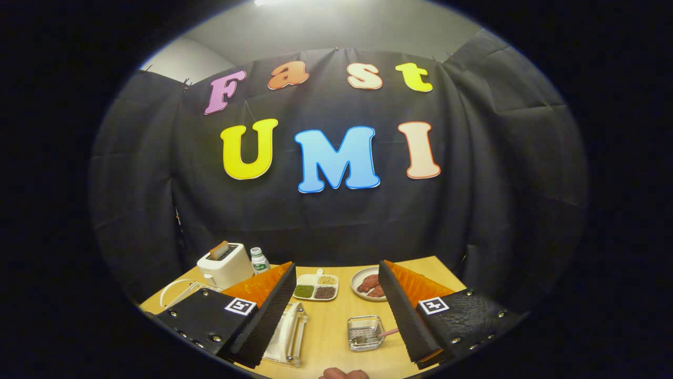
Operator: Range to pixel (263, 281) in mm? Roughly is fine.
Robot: 100
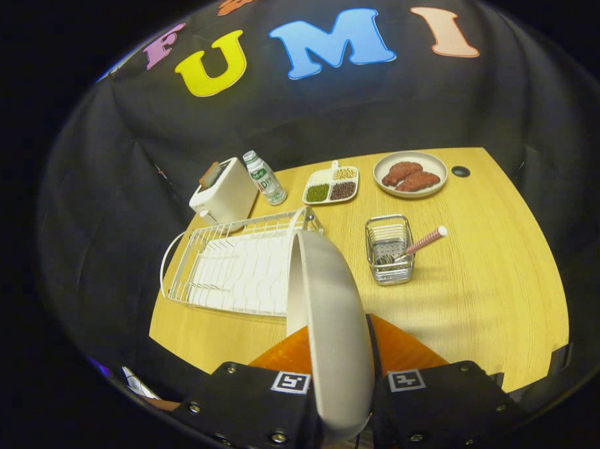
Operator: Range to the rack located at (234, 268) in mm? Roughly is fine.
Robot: 537
